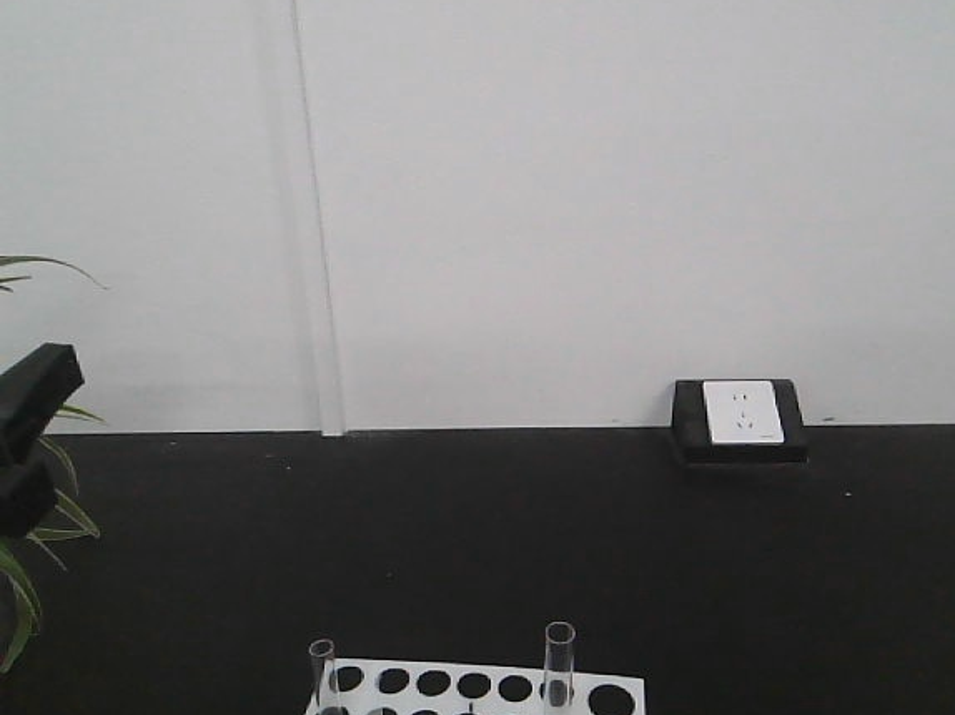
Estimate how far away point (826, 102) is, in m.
0.90
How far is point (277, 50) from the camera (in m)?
0.86
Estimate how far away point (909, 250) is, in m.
0.97
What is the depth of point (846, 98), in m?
0.90
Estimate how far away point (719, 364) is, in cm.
102.1
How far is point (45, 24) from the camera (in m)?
0.84
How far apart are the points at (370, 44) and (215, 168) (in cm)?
22.7
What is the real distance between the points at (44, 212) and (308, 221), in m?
0.30
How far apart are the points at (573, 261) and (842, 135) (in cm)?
33.2
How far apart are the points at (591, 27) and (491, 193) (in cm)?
20.5
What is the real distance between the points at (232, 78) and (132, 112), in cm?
11.7
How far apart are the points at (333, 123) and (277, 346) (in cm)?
28.1
